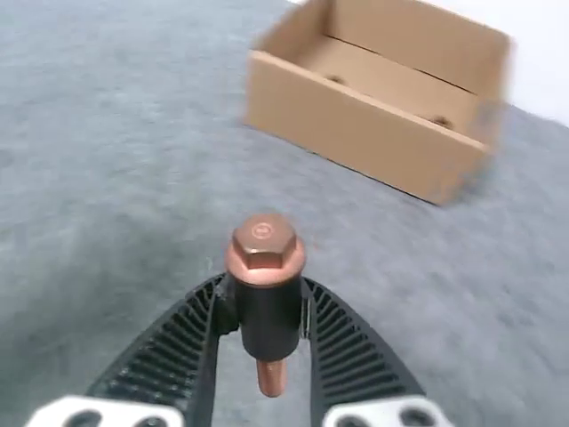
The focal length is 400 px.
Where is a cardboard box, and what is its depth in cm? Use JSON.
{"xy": [386, 86], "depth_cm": 42.2}
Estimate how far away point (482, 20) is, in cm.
41.9
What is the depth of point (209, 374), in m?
0.096
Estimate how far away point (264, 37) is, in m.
0.321
